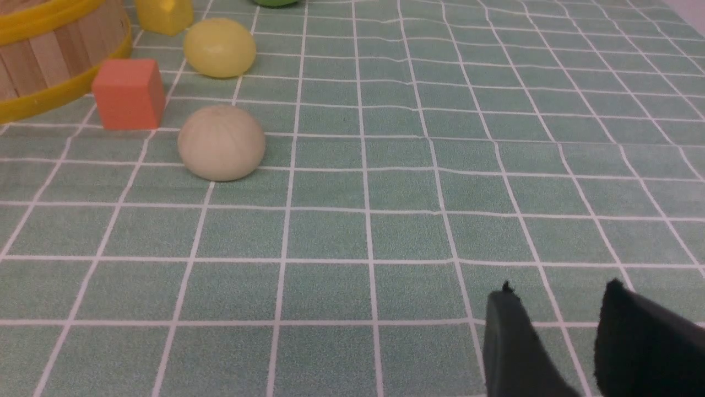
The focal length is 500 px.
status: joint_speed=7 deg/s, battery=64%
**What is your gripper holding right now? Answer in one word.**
Nothing

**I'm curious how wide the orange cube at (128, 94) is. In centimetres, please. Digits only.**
4.7

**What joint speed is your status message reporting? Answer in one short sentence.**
My joint speed is reported as 7 deg/s.

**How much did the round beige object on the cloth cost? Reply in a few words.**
Can't tell from a photo.

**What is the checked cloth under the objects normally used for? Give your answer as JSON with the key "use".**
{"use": "covering a table"}

